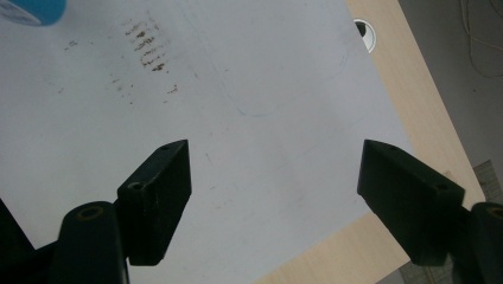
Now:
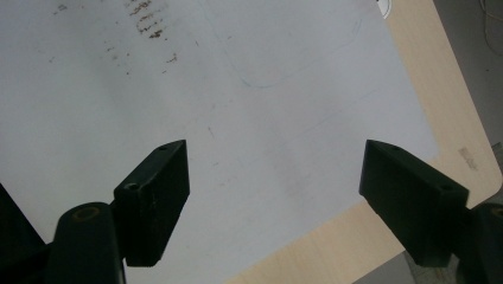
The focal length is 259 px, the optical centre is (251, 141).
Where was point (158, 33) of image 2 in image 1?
[160, 66]
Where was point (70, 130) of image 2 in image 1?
[75, 156]
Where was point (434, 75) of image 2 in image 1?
[418, 103]
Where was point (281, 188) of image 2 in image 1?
[275, 211]
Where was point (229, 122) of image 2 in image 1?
[225, 148]
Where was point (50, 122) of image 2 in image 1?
[56, 148]
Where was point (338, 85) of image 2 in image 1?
[328, 114]
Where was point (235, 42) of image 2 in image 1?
[232, 74]
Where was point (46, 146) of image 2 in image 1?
[52, 171]
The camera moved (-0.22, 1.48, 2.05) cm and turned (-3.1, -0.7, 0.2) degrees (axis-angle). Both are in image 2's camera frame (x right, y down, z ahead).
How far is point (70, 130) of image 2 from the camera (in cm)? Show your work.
In image 1: (75, 156)
Lens distortion: small
With the camera's turn undone = (75, 156) rotated by (3.1, 0.7, -0.2) degrees = (80, 143)
Shift in y = 143 - 130 = 13 px
Pixels from centre = 143 - 141 = 2 px
Depth = (focal length × move down - pixels from centre × move ahead) / shift = (259 × 1.48 - 2 × 2.05) / 13 = (383.32 - 4.1) / 13 = 379.22 / 13 = 29.2 cm
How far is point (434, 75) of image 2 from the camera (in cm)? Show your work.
In image 1: (418, 103)
Lens distortion: small
With the camera's turn undone = (418, 103) rotated by (3.1, 0.7, -0.2) degrees = (424, 88)
Shift in y = 88 - 75 = 13 px
Pixels from centre = 88 - 141 = -53 px
Depth = (focal length × move down - pixels from centre × move ahead) / shift = (259 × 1.48 - (-53) × 2.05) / 13 = (383.32 - (-108.65)) / 13 = 491.97 / 13 = 37.8 cm
